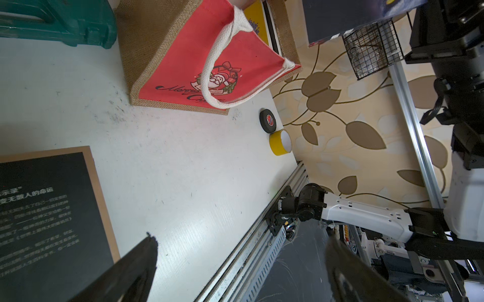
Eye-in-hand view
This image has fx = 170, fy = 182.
Determine if the end effector, advanced 14 cm along its pointing direction, would still be short of the canvas bag seen at (199, 63).
Options: No | Yes
Yes
Aligning with the yellow book seen at (254, 11). Lateral correction? Vertical correction?
Options: 2.9 cm right; 17.5 cm down | 2.9 cm left; 17.5 cm down | 2.9 cm left; 17.5 cm up | 2.9 cm right; 17.5 cm up
2.9 cm right; 17.5 cm up
In this picture, the canvas bag seen at (199, 63) is left of the gripper or right?
Options: right | left
left
Suppose you drive the end effector forward by 66 cm. Would you still come up short of the yellow book seen at (254, 11)?
Options: No | Yes
No
